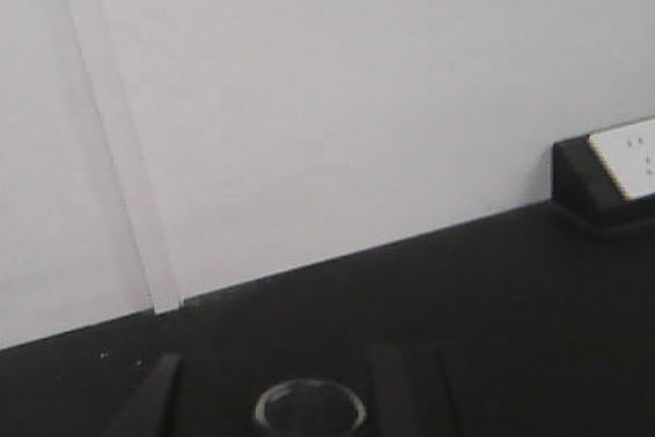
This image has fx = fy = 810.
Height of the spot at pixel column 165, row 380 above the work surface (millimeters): 357
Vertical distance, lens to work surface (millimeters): 427
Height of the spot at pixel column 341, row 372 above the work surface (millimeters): 0
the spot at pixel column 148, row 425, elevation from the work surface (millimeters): 361
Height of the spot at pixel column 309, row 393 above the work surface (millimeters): 352
